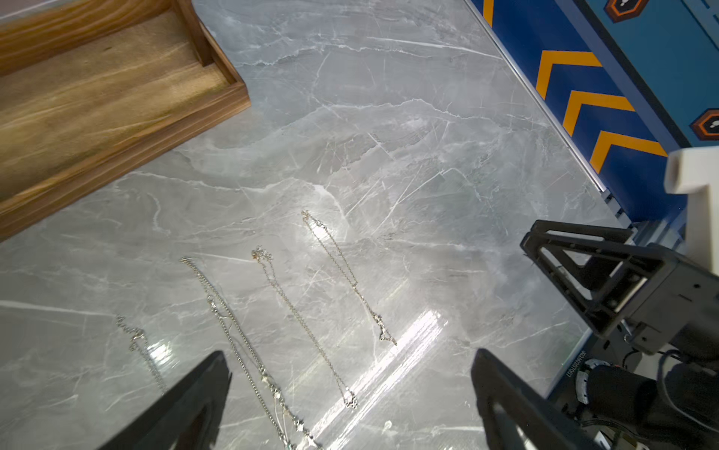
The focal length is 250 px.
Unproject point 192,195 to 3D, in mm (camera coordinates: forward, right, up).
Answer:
(275, -173, 26)

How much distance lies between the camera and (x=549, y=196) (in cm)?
38.3

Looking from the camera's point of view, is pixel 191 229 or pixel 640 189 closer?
pixel 191 229

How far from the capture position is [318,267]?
0.291m

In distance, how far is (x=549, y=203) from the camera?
0.380m

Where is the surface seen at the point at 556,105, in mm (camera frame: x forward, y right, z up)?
(463, 378, 199)

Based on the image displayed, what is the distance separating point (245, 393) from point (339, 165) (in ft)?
0.834

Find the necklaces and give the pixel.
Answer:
[342,269]

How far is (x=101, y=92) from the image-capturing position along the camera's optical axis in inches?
10.71

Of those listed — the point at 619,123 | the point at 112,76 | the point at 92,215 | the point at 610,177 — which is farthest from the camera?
the point at 610,177

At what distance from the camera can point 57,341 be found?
22.9 cm

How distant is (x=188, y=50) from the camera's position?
11.79 inches

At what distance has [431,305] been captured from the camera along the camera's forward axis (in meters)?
0.312

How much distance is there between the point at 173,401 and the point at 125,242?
0.261 metres

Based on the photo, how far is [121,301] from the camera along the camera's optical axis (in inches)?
9.63

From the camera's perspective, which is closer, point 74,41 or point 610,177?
point 74,41

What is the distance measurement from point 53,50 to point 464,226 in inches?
19.83

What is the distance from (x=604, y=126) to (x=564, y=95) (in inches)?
3.09
